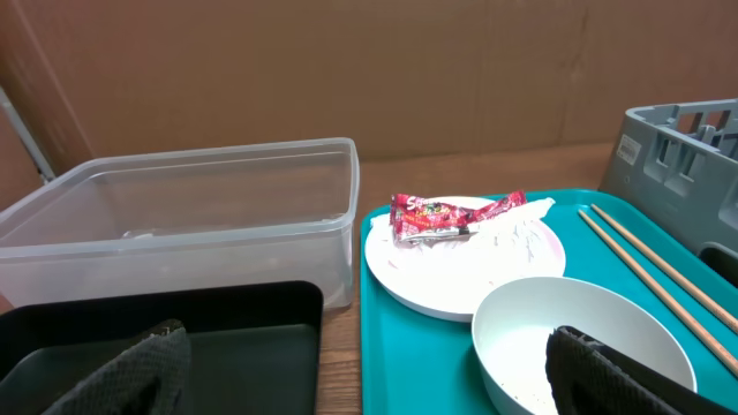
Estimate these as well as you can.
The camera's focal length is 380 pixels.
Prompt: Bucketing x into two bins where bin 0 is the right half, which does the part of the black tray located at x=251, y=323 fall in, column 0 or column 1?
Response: column 1

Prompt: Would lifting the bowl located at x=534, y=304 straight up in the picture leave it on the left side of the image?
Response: no

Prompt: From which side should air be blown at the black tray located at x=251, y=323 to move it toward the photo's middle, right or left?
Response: left

